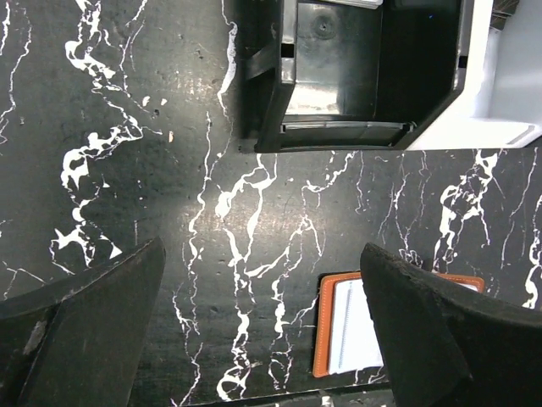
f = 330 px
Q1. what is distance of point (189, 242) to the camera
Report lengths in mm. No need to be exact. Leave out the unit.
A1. 258

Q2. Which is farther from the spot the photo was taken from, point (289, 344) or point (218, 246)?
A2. point (289, 344)

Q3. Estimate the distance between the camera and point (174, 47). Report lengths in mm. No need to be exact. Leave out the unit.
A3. 224

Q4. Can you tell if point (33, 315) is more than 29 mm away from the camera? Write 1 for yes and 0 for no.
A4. 1

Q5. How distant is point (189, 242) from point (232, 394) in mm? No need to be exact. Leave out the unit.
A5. 154

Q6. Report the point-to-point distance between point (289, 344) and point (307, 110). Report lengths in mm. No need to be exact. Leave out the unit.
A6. 208

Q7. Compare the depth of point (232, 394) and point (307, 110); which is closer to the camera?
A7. point (307, 110)

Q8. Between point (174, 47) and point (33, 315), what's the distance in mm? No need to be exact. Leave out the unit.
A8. 204

